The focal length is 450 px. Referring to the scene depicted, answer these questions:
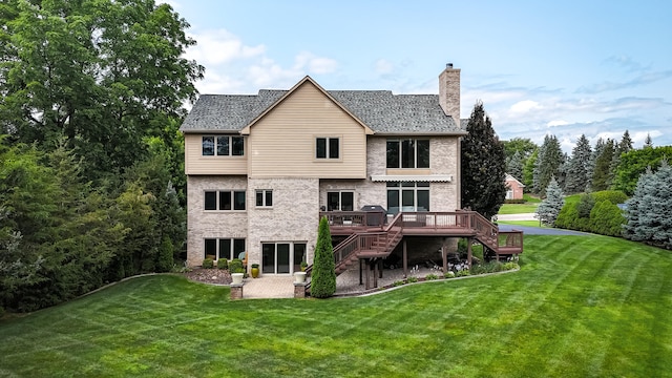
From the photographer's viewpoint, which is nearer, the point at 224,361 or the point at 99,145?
the point at 224,361

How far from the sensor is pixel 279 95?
3023 cm

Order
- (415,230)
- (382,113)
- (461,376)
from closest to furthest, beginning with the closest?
(461,376)
(415,230)
(382,113)

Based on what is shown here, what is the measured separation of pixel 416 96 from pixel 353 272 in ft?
40.2

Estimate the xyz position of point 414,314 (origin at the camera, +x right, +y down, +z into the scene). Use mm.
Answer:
(2876, 4613, 16672)

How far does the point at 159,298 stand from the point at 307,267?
25.5 feet

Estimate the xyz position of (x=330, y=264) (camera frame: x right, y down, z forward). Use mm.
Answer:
(-262, 3402, 20547)

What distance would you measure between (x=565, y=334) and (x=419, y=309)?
5.04m

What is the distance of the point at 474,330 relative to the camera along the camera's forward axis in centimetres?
1477

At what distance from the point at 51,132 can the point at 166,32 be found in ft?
41.0

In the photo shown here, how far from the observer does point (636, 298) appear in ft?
57.4

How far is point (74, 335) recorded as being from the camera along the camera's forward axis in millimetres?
15367

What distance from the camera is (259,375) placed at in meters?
11.9

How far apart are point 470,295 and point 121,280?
60.5ft

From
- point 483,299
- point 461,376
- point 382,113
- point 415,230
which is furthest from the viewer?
point 382,113

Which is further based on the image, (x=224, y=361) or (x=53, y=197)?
(x=53, y=197)

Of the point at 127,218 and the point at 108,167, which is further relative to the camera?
the point at 108,167

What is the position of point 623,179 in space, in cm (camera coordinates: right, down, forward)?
(4591, -159, 7250)

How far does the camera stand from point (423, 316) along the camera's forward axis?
16.3 meters

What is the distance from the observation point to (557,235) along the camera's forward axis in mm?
33562

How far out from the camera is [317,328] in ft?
51.4

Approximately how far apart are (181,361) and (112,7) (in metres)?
23.8

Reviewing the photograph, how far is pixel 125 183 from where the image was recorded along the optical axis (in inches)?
998
